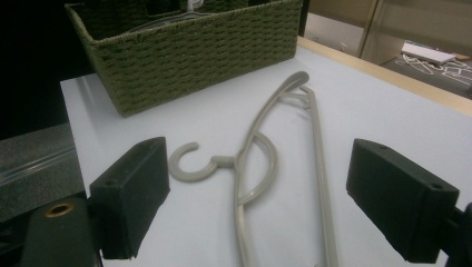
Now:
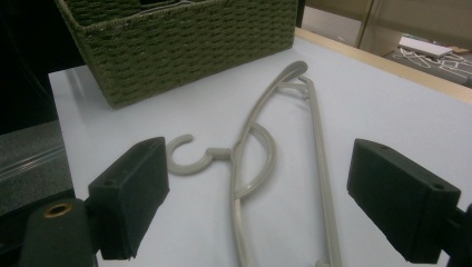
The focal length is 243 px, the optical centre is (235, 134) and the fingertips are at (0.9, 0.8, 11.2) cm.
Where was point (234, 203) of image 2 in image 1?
[237, 209]
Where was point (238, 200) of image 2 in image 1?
[241, 207]
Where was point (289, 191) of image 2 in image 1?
[290, 198]
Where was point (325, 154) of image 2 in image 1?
[324, 161]
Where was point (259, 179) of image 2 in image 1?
[262, 186]
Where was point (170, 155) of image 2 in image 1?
[177, 161]
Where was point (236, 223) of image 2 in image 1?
[239, 228]
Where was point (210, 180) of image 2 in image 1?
[215, 187]
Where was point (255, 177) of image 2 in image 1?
[258, 184]
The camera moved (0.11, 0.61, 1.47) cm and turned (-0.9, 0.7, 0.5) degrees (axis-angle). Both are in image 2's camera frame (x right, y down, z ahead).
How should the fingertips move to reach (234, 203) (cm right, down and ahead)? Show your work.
Match in image 1: (237, 209)
Lens distortion: small
Without the rotation = (237, 209) rotated by (0.9, -0.7, -0.5) degrees = (235, 205)
Parallax in y = 205 - 203 = 2 px, too small to triangulate
Depth by eye ≈ 22.9 cm
Right of the camera = (x - centre x) * depth / focal length = (234 - 235) * 22.9 / 243 = -0.1 cm
Down from the camera = (y - centre y) * depth / focal length = (203 - 134) * 22.9 / 243 = 6.5 cm
Offset = (right, down, depth) - fingertips = (-0.1, 6.5, 22.9) - (0.9, 0.8, 11.2) = (-1.0, 5.7, 11.7) cm
Between the fingers? no
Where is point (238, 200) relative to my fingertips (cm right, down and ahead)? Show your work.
Match in image 1: (241, 207)
Lens distortion: small
Without the rotation = (241, 207) rotated by (0.9, -0.7, -0.5) degrees = (239, 203)
Parallax in y = 203 - 200 = 3 px, too small to triangulate
Depth by eye ≈ 22.9 cm
Right of the camera = (x - centre x) * depth / focal length = (238 - 235) * 22.9 / 243 = 0.3 cm
Down from the camera = (y - centre y) * depth / focal length = (200 - 134) * 22.9 / 243 = 6.2 cm
Offset = (right, down, depth) - fingertips = (0.3, 6.2, 22.9) - (0.9, 0.8, 11.2) = (-0.6, 5.4, 11.7) cm
Between the fingers? no
